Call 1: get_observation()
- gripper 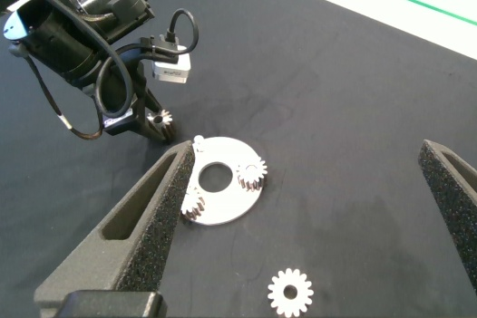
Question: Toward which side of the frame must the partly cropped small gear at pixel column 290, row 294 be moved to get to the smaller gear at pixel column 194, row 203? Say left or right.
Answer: left

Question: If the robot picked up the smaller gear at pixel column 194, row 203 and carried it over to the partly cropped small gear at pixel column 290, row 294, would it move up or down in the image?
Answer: down

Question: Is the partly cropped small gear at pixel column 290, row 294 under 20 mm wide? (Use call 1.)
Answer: no

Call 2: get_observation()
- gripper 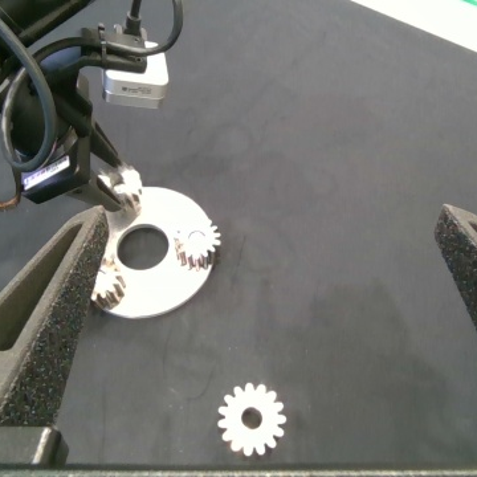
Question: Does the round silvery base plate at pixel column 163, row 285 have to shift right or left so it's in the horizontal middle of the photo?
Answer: right

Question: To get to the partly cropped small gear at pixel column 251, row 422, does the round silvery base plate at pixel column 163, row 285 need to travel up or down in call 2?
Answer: down

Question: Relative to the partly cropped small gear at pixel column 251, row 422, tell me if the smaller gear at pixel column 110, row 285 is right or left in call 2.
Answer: left

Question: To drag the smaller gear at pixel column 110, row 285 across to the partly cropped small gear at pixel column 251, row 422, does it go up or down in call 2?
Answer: down

